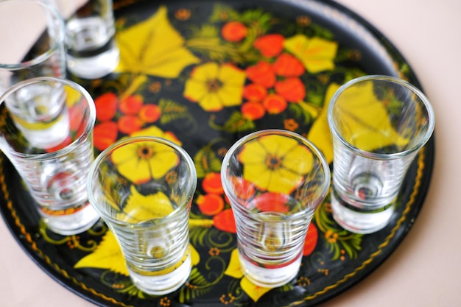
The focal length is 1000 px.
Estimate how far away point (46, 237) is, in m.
0.456
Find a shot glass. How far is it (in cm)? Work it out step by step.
Pixel: (147, 208)
Edges: (131, 138), (165, 292)
Span in pixels = √((165 - 131)² + (292 - 138)²) = 158 px
Real span ≈ 6.9 cm
Distance from the camera = focal length × real span / span in pixels = 1000 × 6.9 / 158 = 43.7 cm
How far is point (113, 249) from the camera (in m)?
0.453
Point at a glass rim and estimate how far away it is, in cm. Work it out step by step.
Pixel: (136, 140)
Edges: (86, 182), (195, 174)
Span in pixels = √((195 - 86)² + (182 - 174)²) = 109 px
Real span ≈ 4.7 cm
Distance from the camera = focal length × real span / span in pixels = 1000 × 4.7 / 109 = 43.1 cm
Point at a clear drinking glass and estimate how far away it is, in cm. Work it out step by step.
Pixel: (274, 200)
Edges: (268, 286), (277, 129)
Span in pixels = √((277 - 268)² + (286 - 129)²) = 157 px
Real span ≈ 6.9 cm
Distance from the camera = focal length × real span / span in pixels = 1000 × 6.9 / 157 = 43.9 cm
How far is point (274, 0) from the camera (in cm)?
53.5
